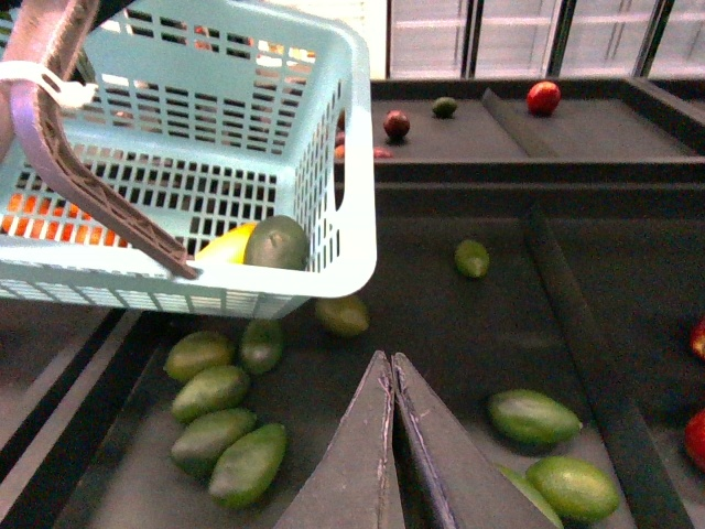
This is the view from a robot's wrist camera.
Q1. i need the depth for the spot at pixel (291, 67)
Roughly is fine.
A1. 45 cm

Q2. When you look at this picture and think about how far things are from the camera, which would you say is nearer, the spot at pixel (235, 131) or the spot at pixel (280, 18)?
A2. The spot at pixel (280, 18)

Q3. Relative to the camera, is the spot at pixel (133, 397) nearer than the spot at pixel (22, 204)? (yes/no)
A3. No

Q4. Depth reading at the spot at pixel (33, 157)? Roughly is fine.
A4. 17 cm

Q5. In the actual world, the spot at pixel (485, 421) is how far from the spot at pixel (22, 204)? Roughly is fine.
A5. 58 cm

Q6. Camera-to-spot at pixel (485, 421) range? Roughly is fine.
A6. 53 cm

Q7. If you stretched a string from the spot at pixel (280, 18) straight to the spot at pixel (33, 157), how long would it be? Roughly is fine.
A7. 31 cm

